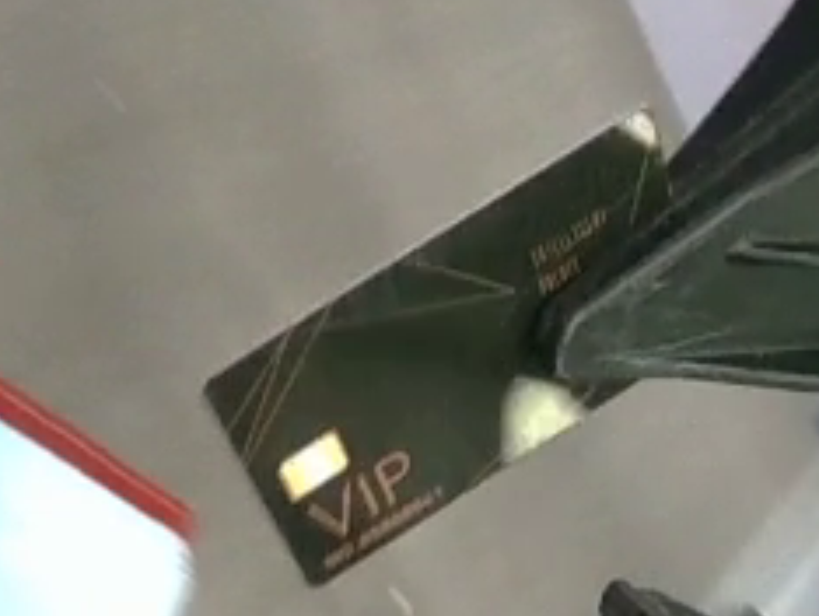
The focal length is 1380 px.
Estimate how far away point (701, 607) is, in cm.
59.3
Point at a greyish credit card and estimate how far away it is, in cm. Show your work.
Position in the image: (404, 390)
Endpoints: (417, 250), (537, 443)
Span in the image = √((537 − 417)² + (443 − 250)²) = 227 px
Real span ≈ 4.0 cm
Depth = focal length × real span ÷ span in the image = 1380 × 4.0 ÷ 227 = 24.3 cm
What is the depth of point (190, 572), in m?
0.408
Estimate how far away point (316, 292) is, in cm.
47.6
